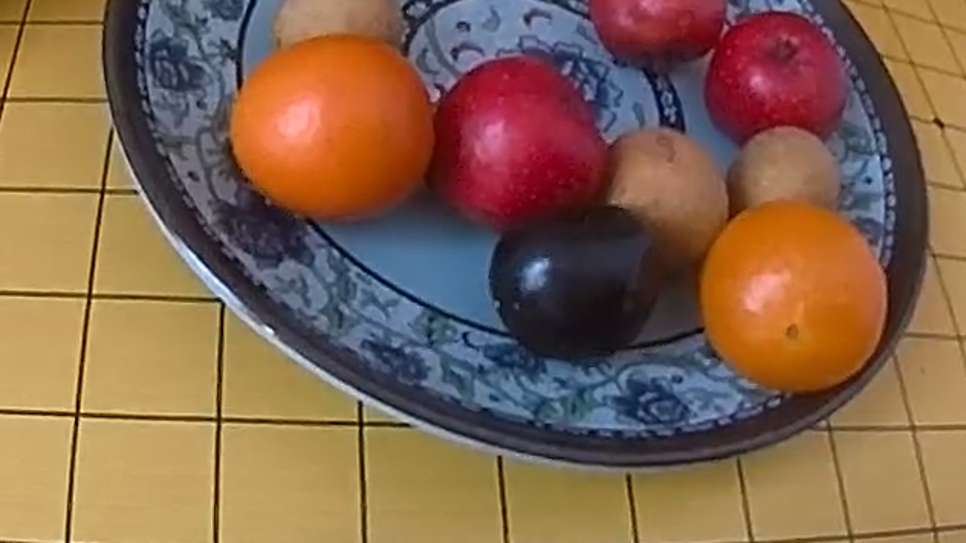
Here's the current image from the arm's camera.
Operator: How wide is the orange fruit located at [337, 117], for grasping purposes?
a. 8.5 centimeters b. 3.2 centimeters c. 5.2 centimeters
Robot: b. 3.2 centimeters
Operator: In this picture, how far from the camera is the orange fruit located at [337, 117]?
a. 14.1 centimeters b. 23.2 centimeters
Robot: a. 14.1 centimeters
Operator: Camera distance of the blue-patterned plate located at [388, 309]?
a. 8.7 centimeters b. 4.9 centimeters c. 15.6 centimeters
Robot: c. 15.6 centimeters
